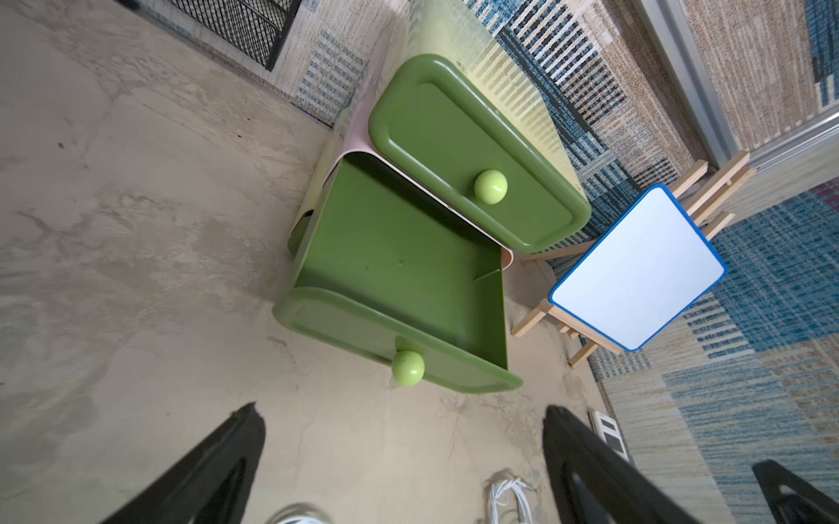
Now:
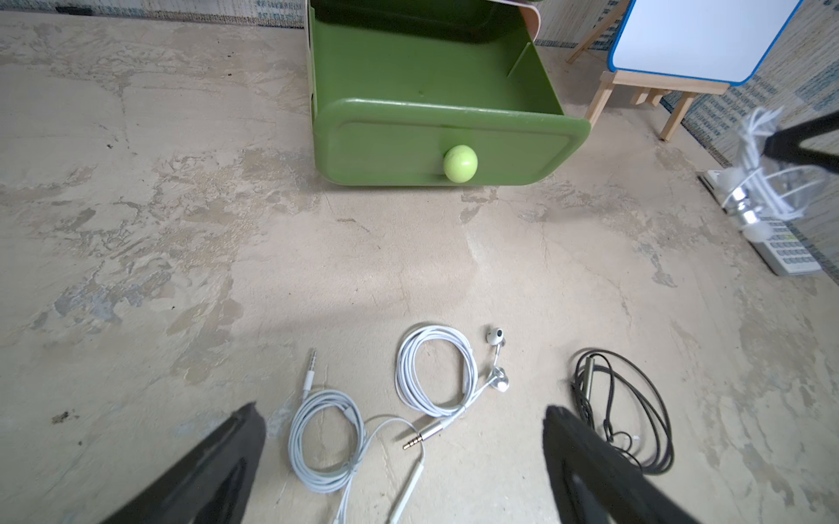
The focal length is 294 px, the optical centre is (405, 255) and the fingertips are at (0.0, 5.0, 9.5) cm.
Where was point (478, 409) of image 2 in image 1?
out of view
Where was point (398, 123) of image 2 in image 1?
[366, 320]
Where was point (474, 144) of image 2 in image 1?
[426, 356]
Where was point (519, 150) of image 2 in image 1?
[461, 374]
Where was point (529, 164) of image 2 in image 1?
[466, 384]
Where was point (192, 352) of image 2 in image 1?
out of view
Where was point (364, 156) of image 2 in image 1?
[322, 324]
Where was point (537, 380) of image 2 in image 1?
out of view
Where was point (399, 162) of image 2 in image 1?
[353, 338]
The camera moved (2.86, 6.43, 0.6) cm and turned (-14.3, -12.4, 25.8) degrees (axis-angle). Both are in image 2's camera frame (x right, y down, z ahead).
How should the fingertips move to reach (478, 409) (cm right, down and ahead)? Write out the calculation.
In image 1: out of view, so can't triangulate
Depth by eye ≈ 22.6 cm
Right of the camera ≈ 5.6 cm
Down from the camera ≈ 11.2 cm
From the fingertips = (right, down, depth) - fingertips = (5.6, 11.2, 22.6) - (0.0, 5.0, 9.5) = (5.6, 6.2, 13.1) cm
If I closed now, would that point be between the fingertips? no
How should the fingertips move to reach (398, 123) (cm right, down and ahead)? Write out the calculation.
In image 1: (366, 320)
Lens distortion: small, but non-square pixels can throw off triangulation
Depth by eye ≈ 17.4 cm
Right of the camera ≈ -0.4 cm
Down from the camera ≈ -7.3 cm
From the fingertips = (right, down, depth) - fingertips = (-0.4, -7.3, 17.4) - (0.0, 5.0, 9.5) = (-0.4, -12.3, 7.9) cm
If I closed now, would that point be between the fingertips? no
